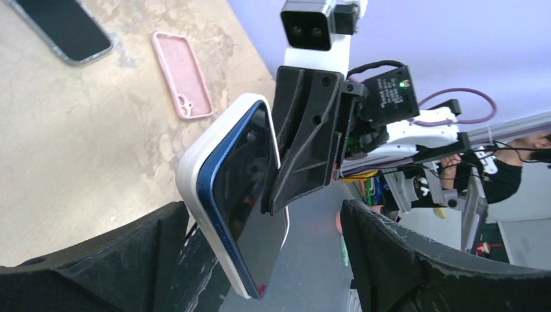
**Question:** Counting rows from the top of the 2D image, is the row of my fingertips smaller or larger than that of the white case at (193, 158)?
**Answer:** Larger

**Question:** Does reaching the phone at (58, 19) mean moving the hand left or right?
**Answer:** left

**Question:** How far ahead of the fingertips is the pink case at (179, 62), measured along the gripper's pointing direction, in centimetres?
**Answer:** 37.6

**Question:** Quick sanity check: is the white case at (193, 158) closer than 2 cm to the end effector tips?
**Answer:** No

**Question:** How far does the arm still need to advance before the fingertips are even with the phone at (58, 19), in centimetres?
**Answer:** 27.3

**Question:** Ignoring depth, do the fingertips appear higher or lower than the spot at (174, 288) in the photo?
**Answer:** Higher

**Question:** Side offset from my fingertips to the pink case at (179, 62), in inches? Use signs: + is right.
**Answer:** -6.7

